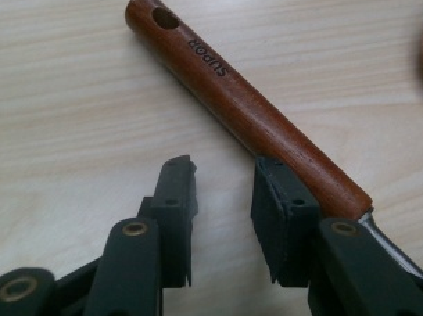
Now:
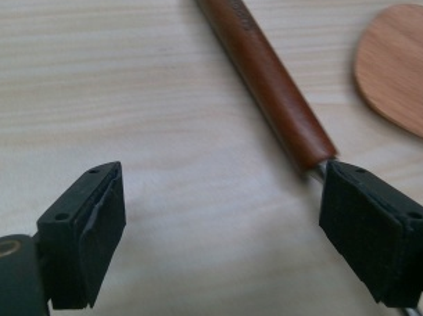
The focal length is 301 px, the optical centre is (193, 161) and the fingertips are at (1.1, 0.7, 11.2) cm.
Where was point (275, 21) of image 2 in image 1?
[324, 20]
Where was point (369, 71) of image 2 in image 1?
out of view
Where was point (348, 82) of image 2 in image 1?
[418, 78]
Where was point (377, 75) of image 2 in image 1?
out of view
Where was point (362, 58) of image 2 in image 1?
out of view
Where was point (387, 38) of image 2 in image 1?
out of view
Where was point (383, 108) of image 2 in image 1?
out of view
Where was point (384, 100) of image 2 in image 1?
out of view
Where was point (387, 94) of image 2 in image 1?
out of view
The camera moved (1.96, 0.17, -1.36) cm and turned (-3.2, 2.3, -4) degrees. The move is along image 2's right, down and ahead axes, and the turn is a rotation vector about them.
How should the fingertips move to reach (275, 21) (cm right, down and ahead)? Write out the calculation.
In image 1: (324, 20)
Lens distortion: small
Without the rotation = (324, 20) rotated by (3.2, -2.3, 4) degrees = (323, 11)
Parallax in x = 323 − 275 = 48 px
Pixels from centre = 323 − 193 = 130 px
Depth = (focal length × move right − pixels from centre × move ahead) / parallax = (301 × 1.96 − 130 × (-1.36)) / 48 = (589.96 − (-176.8)) / 48 = 766.76 / 48 = 16.0 cm
Right of the camera = (x − centre x) × depth / focal length = (275 − 193) × 16.0 / 301 = 4.4 cm
Down from the camera = (y − centre y) × depth / focal length = (21 − 161) × 16.0 / 301 = -7.4 cm
Offset = (right, down, depth) − fingertips = (4.4, -7.4, 16.0) − (1.1, 0.7, 11.2) = (3.3, -8.1, 4.8) cm
Is that point where the fingertips would close? no
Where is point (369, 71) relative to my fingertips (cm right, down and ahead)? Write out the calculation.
In image 1: out of view, so can't triangulate
Depth by eye ≈ 14.2 cm
Right of the camera = (x − centre x) × depth / focal length = (369 − 193) × 14.2 / 301 = 8.3 cm
Down from the camera = (y − centre y) × depth / focal length = (71 − 161) × 14.2 / 301 = -4.2 cm
Offset = (right, down, depth) − fingertips = (8.3, -4.2, 14.2) − (1.1, 0.7, 11.2) = (7.2, -4.9, 3.0) cm
Is that point where the fingertips would close? no
